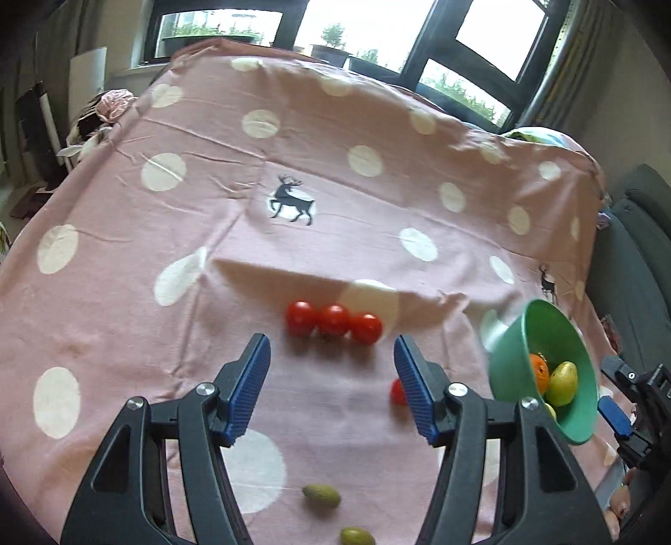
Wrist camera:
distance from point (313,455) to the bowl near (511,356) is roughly 20.4 centimetres
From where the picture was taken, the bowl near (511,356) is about 20.4 centimetres away.
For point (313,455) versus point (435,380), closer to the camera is point (435,380).
